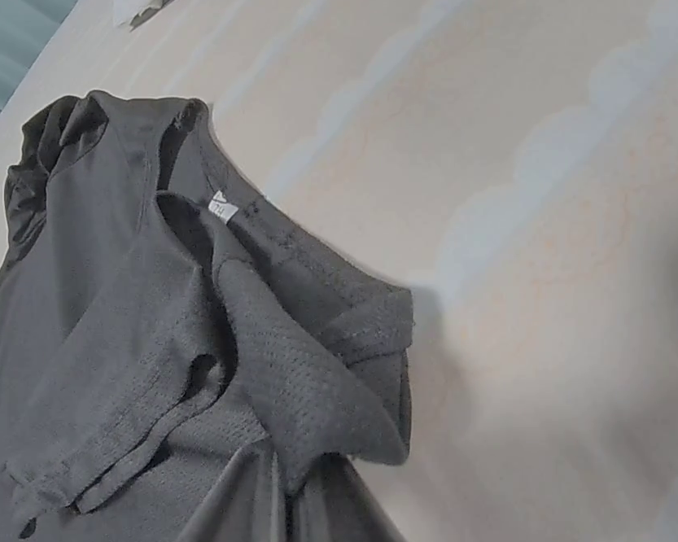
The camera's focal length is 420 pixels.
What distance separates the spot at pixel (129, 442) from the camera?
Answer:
0.132 m
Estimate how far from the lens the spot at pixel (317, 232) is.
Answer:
0.137 m
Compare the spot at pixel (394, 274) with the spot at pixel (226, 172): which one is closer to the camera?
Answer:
the spot at pixel (394, 274)
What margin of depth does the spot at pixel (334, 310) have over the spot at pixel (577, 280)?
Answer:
0.028 m
